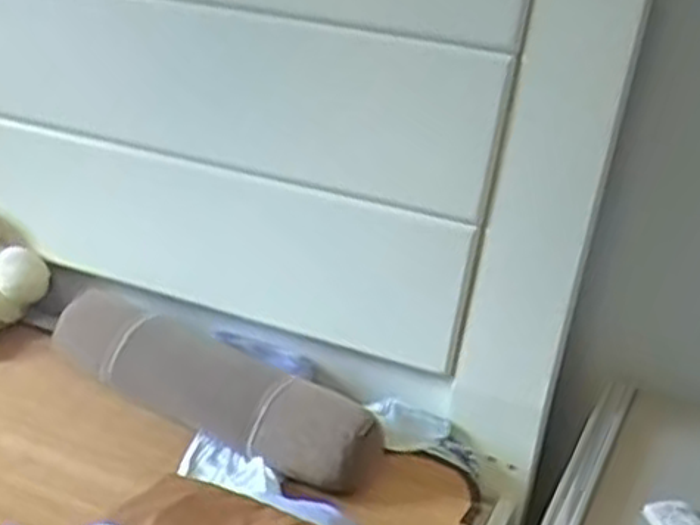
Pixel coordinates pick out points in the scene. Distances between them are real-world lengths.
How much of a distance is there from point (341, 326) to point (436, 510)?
0.277m

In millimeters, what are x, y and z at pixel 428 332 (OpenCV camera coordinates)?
(96, 88, 1213)

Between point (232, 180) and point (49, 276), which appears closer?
point (232, 180)

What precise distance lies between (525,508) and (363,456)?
0.826 ft

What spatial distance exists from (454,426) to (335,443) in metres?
0.199

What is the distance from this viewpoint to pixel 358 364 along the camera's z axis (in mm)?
1284

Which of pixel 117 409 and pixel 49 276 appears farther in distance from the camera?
pixel 49 276

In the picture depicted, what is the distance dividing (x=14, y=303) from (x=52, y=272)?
0.076 meters

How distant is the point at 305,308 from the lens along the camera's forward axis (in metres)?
1.270

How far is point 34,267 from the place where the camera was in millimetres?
1379

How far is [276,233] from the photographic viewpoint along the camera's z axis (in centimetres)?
126.6

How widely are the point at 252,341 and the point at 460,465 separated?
13.41 inches

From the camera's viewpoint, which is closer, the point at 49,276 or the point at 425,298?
the point at 425,298

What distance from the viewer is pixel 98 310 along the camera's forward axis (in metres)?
1.323

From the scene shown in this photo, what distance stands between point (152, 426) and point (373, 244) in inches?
14.32

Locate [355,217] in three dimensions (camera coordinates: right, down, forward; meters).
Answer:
(0.006, -0.054, 1.202)

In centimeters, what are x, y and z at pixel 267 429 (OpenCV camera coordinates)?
(-9.5, 19.2, 110.3)

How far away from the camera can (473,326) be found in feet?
3.842

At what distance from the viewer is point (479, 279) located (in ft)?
3.918

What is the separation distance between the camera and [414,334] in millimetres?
1219

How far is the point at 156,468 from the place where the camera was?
3.748 ft
